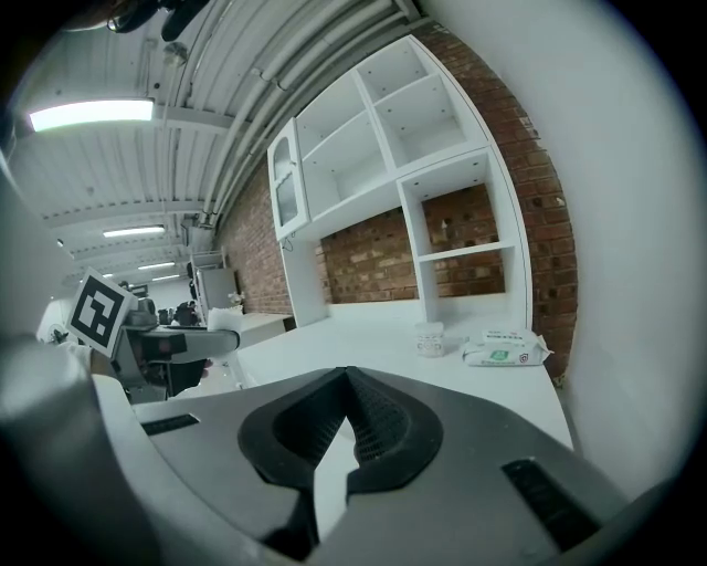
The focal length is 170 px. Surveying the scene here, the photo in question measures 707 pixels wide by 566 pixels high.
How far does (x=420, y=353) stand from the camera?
0.395m

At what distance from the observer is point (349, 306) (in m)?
0.932

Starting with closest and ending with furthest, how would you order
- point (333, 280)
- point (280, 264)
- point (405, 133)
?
point (405, 133) → point (333, 280) → point (280, 264)

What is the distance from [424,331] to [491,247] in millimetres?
265

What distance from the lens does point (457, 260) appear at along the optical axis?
63.0 centimetres

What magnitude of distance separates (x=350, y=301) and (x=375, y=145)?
0.848 m

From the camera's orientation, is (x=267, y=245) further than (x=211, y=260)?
No

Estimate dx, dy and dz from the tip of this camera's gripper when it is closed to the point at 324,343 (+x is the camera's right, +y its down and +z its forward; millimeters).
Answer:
(-100, 175, 513)

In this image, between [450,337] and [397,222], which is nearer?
[450,337]

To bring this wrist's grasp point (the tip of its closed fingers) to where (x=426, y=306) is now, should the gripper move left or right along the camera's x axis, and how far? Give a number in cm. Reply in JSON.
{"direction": "right", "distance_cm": 23.2}

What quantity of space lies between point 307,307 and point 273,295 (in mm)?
884

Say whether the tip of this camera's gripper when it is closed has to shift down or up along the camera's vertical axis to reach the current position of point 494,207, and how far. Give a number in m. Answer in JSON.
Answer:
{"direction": "up", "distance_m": 0.308}

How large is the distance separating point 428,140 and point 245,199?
215.4 cm

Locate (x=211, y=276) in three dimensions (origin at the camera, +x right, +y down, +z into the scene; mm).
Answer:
(-2038, -106, 2002)

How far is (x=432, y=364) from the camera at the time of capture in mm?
349

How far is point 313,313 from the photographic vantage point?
0.980 meters

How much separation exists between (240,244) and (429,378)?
2.582 meters

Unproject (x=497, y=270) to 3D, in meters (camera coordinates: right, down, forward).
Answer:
(0.579, -0.056, 0.539)

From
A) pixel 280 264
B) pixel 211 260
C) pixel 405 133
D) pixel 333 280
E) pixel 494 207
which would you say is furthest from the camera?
pixel 211 260

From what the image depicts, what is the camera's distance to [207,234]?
285.0cm

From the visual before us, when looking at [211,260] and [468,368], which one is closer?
[468,368]

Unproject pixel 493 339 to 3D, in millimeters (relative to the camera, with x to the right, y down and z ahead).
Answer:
(300, 118, 282)

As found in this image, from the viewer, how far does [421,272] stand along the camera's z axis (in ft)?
1.513

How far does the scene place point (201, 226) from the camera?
2305 millimetres

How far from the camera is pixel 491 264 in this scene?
55.2 cm

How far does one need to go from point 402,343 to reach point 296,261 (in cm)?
71.6

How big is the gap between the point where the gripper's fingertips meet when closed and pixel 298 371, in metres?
0.402
